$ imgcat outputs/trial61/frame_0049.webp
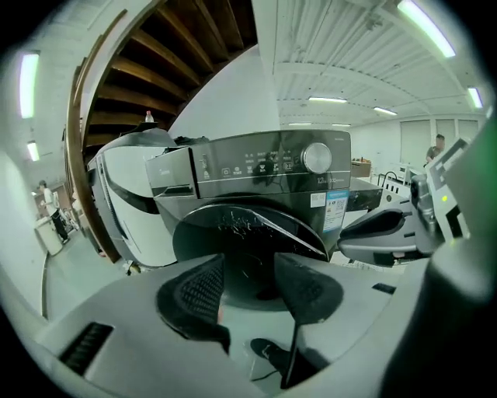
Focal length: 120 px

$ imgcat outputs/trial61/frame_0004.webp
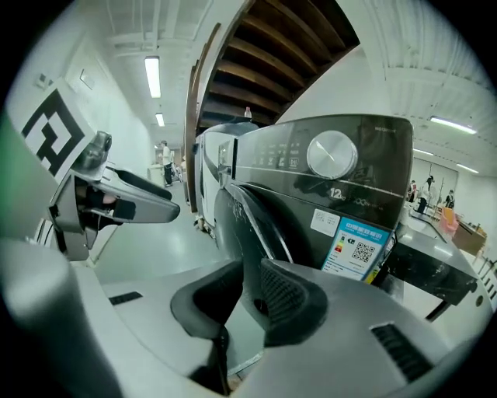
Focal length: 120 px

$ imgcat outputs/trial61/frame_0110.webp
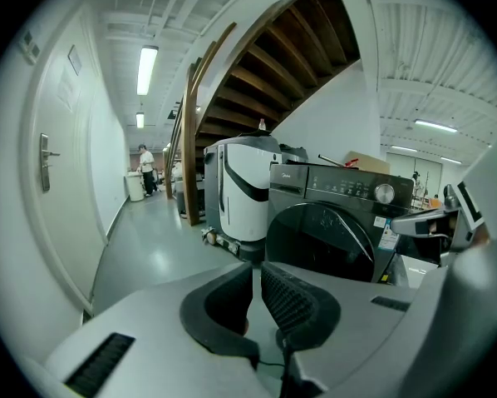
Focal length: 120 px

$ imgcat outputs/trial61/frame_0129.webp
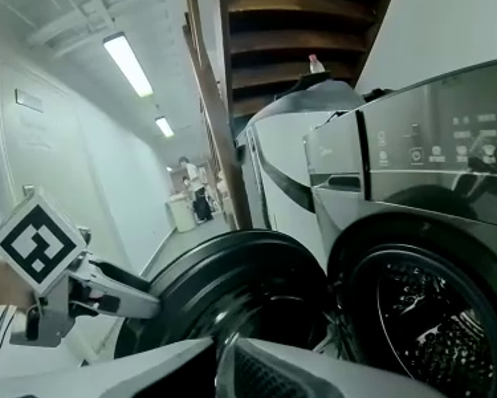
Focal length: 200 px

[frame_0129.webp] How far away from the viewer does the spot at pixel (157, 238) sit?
3.340 metres.

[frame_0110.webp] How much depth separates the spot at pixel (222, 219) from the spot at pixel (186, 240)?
0.381 metres.

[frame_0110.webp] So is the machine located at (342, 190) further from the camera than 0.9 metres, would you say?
No.

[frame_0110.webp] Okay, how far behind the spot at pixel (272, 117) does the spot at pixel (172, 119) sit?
1.724 metres.

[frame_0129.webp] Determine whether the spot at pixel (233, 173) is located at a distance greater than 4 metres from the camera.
No.

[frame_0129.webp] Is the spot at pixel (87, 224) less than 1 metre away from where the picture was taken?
No.

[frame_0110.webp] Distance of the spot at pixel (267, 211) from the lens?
1.022 metres.

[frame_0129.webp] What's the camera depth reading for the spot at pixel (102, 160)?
2.032 metres.

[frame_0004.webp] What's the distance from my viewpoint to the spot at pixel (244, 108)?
1.582 metres.

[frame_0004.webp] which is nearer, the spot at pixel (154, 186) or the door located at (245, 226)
The spot at pixel (154, 186).

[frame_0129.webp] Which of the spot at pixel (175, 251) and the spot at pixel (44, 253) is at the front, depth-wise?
The spot at pixel (44, 253).

